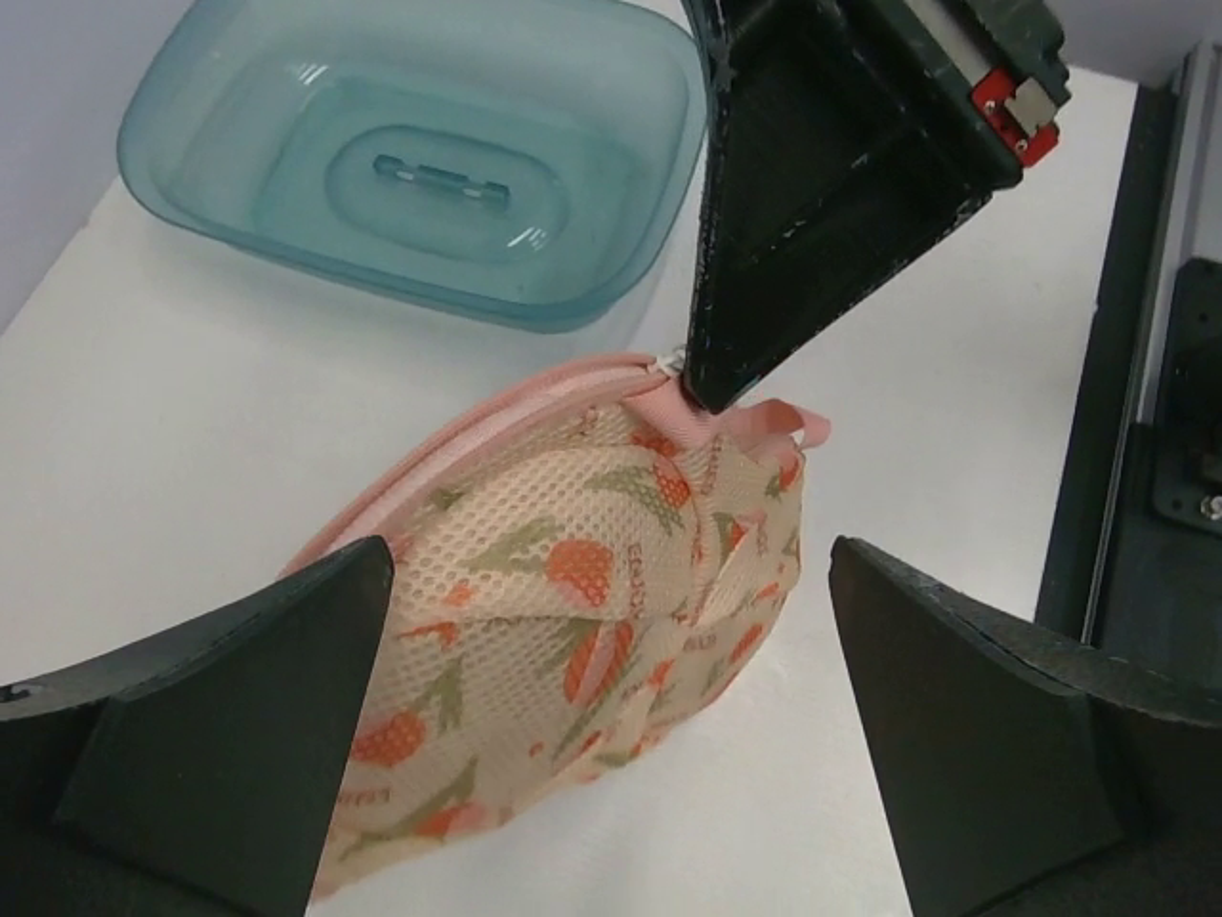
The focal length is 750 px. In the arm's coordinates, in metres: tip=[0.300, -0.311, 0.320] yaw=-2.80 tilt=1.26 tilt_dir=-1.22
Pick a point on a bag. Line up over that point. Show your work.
Bag: pixel (592, 535)
Going straight down, the gripper lands at: (610, 591)
Gap right in the picture ≈ -0.004 m
Gap up in the picture ≈ 0.012 m
Picture right, in the arm's axes = (cos(yaw), sin(yaw)) = (cos(-2.80), sin(-2.80)) = (-0.942, -0.335)
Picture up, in the arm's axes = (-sin(yaw), cos(yaw)) = (0.335, -0.942)
Move = gap right * picture right + gap up * picture up = -0.004 * (-0.942, -0.335) + 0.012 * (0.335, -0.942) = (0.008, -0.010) m
Target = tip + move = (0.300, -0.311) + (0.008, -0.010) = (0.308, -0.321) m
Length of the move = sqrt(0.008^2 + (-0.010)^2) = 0.013 m
Lined up before moving (within 0.02 m)? 0.013 < 0.02, so yes
